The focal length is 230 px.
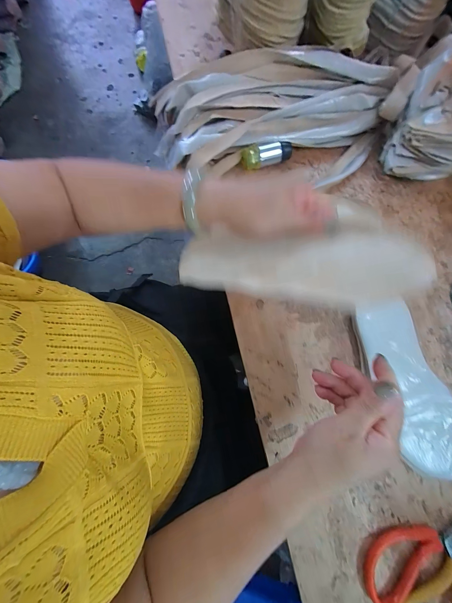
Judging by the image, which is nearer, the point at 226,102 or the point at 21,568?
the point at 21,568

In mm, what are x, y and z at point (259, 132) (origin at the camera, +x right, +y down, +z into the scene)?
(55, -278, 386)

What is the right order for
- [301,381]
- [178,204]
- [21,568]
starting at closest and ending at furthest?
[21,568]
[178,204]
[301,381]

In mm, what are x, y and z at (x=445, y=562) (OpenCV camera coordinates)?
(256, 304, 274)

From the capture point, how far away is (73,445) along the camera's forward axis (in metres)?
0.165

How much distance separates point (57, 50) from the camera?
1555 mm

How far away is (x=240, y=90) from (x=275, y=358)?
0.432 m

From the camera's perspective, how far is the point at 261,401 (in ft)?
1.032

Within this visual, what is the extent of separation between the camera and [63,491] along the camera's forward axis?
0.487 ft

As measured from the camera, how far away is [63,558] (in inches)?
5.62

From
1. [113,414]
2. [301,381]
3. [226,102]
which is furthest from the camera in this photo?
[226,102]

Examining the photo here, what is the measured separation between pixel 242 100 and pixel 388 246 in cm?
34.8

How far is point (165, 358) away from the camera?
31.7 centimetres

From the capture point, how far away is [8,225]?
20.6cm

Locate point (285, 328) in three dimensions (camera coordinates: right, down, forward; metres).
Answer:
(0.088, 0.039, 0.343)

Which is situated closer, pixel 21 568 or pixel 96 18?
pixel 21 568

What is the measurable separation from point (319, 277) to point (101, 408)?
0.751ft

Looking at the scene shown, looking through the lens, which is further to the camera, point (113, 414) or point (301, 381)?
point (301, 381)

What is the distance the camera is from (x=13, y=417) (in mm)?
150

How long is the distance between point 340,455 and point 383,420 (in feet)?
0.157

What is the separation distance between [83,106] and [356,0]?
1653 mm

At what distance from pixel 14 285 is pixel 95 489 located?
0.514 feet

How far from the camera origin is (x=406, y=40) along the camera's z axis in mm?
436
